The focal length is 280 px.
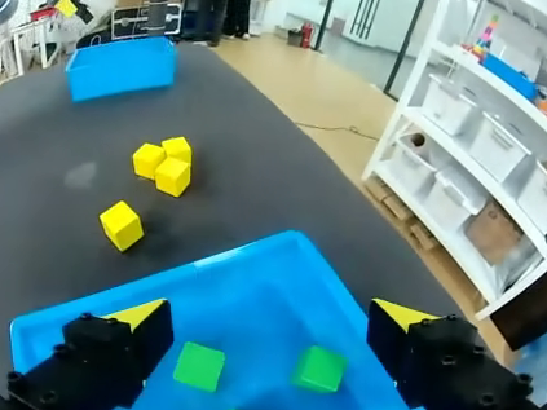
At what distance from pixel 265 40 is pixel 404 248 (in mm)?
3468

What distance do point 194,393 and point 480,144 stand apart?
3.896ft

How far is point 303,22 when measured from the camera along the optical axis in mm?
2988

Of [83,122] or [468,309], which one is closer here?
[83,122]

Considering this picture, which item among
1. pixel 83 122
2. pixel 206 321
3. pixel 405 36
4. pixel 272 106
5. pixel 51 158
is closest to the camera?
pixel 206 321

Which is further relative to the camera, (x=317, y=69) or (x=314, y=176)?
(x=317, y=69)

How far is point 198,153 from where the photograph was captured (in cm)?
36.0

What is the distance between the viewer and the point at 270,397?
173mm

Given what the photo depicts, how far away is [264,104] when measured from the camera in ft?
1.617

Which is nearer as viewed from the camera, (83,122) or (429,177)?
(83,122)

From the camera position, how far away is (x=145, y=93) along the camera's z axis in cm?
45.5

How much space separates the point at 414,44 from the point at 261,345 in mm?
3129

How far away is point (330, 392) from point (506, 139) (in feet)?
3.543

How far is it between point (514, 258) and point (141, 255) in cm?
159.6

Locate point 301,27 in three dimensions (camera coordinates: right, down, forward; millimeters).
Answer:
(332, -2220, 2895)

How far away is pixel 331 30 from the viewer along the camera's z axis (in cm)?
284.4

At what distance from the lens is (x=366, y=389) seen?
0.551ft

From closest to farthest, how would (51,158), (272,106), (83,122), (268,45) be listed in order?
(51,158)
(83,122)
(272,106)
(268,45)

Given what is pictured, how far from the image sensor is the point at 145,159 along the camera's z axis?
29.6 centimetres

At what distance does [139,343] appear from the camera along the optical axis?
2.85 inches

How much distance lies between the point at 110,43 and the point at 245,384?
690 millimetres

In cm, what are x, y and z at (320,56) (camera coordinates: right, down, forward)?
(55.6, -183.9, 299.0)

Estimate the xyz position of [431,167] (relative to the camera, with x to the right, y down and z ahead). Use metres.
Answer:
(0.691, -0.169, 1.056)
